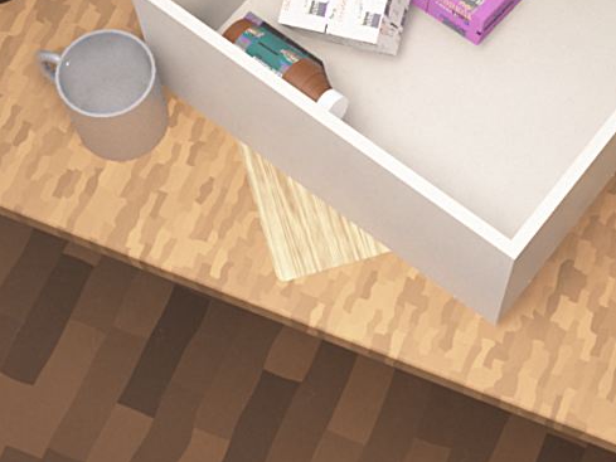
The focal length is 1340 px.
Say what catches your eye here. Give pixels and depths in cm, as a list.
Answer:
- mug (110, 87): 128.4 cm

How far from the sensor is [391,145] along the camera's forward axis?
125.0 centimetres

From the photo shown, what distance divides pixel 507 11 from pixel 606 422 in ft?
1.326

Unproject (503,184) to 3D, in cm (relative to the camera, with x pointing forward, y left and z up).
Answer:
(123.1, -18.1, 4.3)

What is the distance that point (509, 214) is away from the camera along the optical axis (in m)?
1.219

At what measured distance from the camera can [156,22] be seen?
1.155m

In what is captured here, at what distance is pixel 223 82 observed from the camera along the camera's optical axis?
116.1 centimetres

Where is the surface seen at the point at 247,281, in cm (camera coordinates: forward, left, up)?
(120.9, 5.4, -4.5)

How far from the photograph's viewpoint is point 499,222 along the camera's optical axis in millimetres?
1217

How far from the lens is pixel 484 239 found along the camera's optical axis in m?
1.036

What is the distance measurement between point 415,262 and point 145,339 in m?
0.777

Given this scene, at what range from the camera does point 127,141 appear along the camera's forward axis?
122.3 cm

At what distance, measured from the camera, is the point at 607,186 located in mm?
1229
